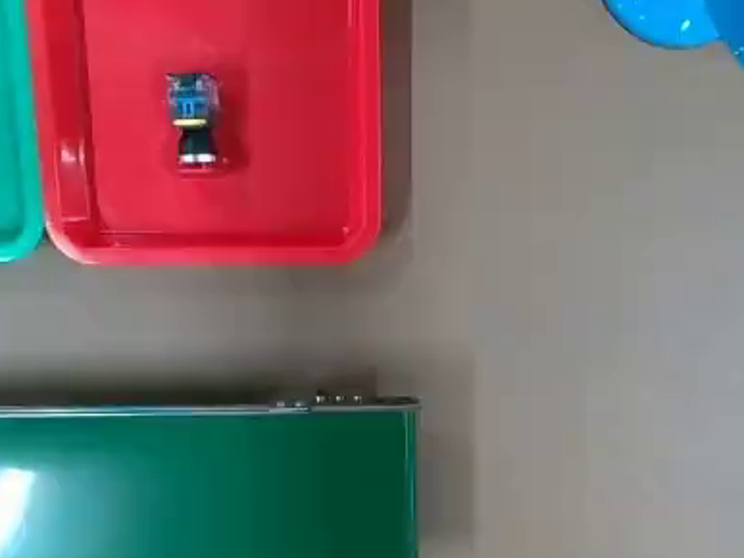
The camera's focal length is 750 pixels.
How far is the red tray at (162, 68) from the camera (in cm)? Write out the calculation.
Physical size ~ 25.9 cm
Edges: (35, 68), (379, 68)
Size in the image = 379 - 35 = 344 px
Depth = focal length * physical size / size in the image = 750 * 25.9 / 344 = 56.5 cm
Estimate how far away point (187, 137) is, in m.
0.564
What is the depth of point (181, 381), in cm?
63.2
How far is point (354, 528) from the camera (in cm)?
58.1
